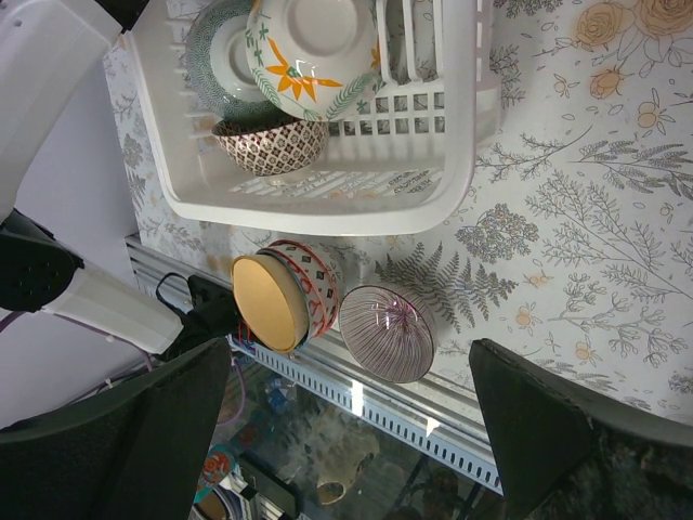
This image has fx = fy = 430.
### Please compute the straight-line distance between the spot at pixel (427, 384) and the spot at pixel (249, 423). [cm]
My estimate is 44.4 cm.

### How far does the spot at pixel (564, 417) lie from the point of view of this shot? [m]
Roughly 0.070 m from the viewpoint.

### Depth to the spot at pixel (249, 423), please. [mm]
Roughly 809 mm from the viewpoint.

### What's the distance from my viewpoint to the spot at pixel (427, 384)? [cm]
Somewhere near 50.9 cm.

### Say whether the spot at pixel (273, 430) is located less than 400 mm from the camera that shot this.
nope

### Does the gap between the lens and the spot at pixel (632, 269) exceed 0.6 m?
nope

